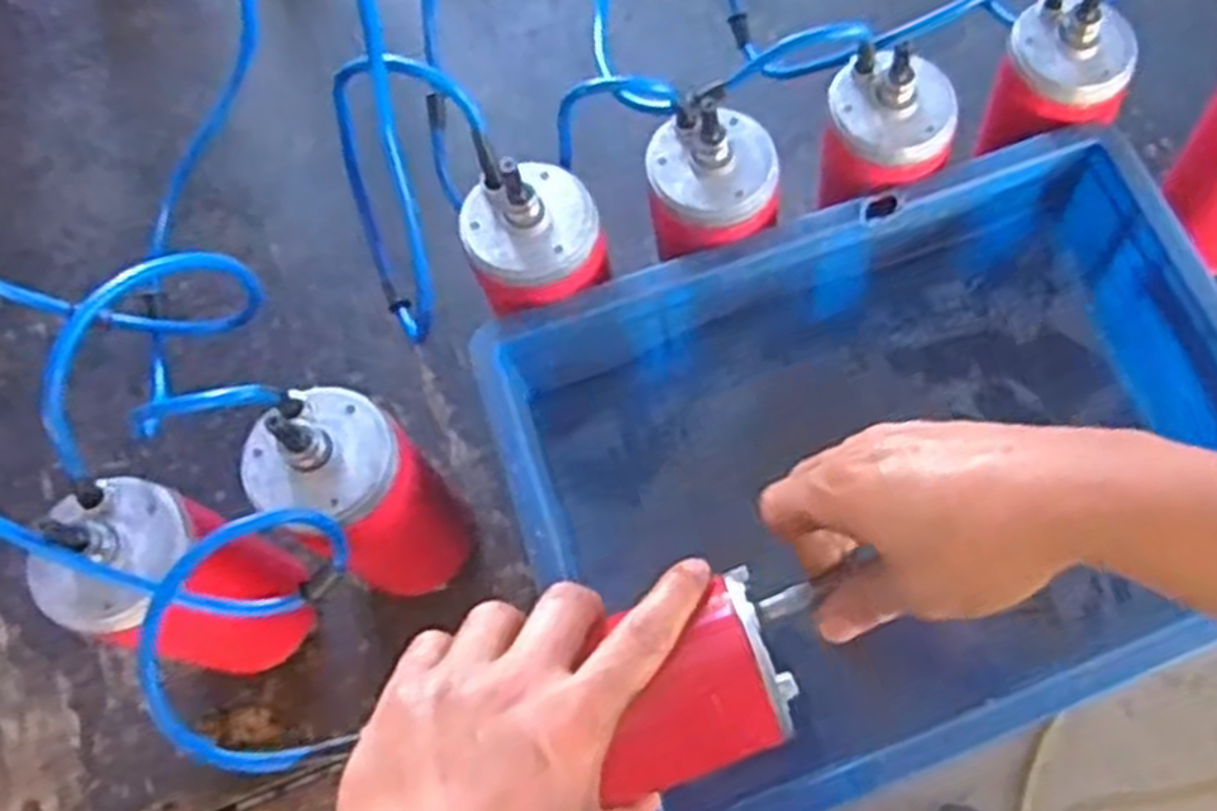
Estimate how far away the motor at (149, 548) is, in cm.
58.2
